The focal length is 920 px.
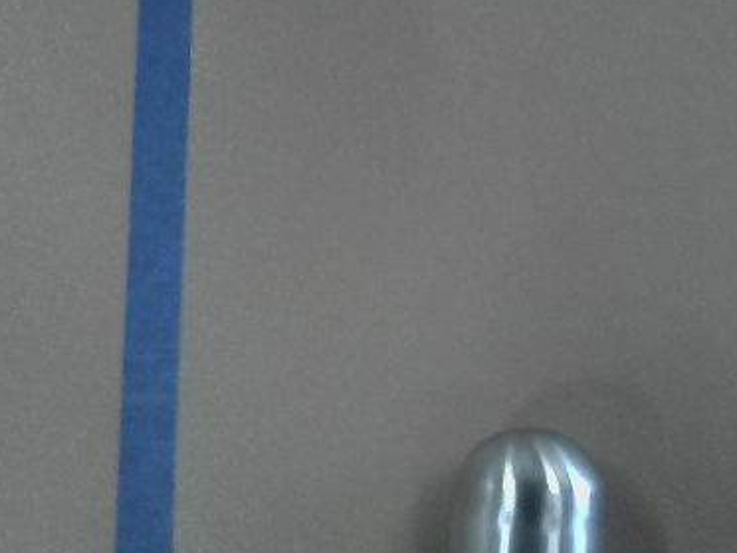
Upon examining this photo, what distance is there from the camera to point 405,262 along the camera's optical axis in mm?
160

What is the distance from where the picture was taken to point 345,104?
16.4 cm

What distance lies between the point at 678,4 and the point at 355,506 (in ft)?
0.339

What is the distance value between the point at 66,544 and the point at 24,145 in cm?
7.0

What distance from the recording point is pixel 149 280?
166 millimetres

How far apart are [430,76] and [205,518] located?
8.6cm

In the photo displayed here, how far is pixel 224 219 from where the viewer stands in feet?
0.541

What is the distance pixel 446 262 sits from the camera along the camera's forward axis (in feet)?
0.521

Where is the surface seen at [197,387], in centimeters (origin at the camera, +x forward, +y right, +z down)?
(16.3, -2.9, 1.9)

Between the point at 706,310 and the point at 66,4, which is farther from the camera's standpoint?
the point at 66,4

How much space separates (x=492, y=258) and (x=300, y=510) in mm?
54

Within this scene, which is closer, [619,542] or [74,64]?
[619,542]

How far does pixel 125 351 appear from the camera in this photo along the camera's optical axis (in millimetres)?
165

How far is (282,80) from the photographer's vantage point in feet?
0.544

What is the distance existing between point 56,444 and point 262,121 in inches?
2.61

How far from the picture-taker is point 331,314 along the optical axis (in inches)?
6.33

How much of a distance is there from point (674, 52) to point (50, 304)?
0.118m

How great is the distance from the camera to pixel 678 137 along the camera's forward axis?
15.5 cm

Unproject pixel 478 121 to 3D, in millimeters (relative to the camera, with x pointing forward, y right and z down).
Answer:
(160, 19, -27)

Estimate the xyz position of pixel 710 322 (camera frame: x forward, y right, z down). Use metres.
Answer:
(0.151, 0.058, 0.008)
